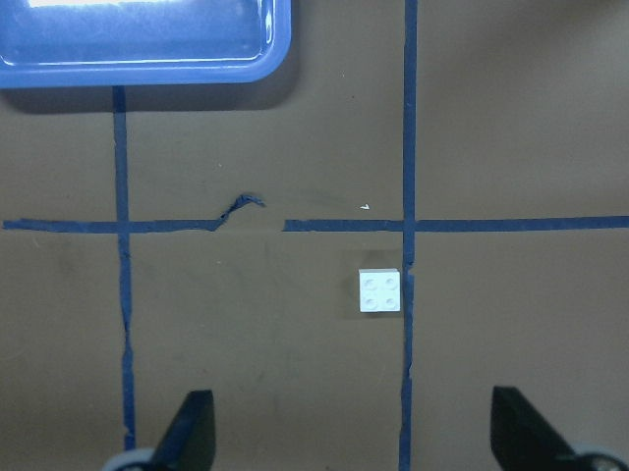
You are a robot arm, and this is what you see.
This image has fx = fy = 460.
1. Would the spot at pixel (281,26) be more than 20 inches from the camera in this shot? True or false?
false
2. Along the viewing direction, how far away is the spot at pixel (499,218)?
approx. 14.9 inches
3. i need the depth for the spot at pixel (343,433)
approx. 15.5 inches
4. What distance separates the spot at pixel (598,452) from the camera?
approx. 15.5 inches
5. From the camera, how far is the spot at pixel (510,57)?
approx. 14.5 inches
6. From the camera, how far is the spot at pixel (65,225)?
approx. 15.0 inches
